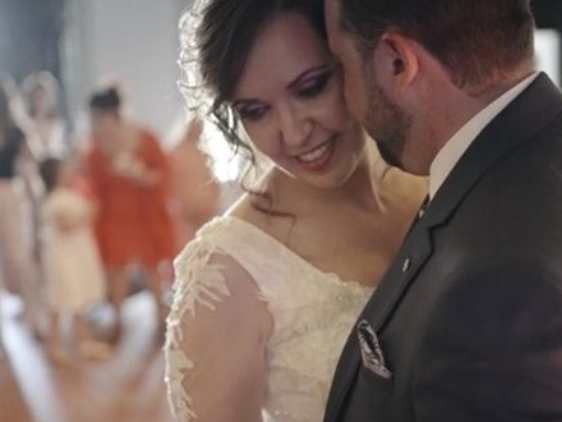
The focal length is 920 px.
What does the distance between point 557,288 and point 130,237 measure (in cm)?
367

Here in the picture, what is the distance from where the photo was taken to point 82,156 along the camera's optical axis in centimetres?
411

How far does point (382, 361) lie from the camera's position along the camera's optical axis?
804mm

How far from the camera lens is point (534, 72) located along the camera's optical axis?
2.76ft

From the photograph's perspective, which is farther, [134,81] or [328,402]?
[134,81]

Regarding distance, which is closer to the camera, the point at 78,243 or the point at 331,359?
the point at 331,359

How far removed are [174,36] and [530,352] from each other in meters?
5.93

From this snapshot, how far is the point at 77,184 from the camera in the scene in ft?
13.3

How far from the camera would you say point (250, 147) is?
1173 millimetres

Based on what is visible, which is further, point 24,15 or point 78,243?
point 24,15

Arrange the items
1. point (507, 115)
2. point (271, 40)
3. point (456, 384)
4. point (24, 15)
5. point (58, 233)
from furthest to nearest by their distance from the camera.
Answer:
point (24, 15) > point (58, 233) > point (271, 40) > point (507, 115) > point (456, 384)

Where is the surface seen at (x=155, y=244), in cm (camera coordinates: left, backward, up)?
(57, -424, -16)

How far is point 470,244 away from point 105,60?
19.6ft

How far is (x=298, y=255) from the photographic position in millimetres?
1136

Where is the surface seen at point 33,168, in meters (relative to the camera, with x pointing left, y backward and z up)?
(1.10, -4.19, 0.19)

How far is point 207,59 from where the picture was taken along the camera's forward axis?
104cm

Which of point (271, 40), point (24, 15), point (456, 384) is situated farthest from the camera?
point (24, 15)

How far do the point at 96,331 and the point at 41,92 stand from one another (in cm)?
127

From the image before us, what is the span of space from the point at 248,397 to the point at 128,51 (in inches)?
220

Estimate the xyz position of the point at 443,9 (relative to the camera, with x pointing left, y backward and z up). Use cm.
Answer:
(-14, -77, 17)

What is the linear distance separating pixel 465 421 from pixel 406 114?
0.30 metres

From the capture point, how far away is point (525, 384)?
2.11ft

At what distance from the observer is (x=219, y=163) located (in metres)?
1.29
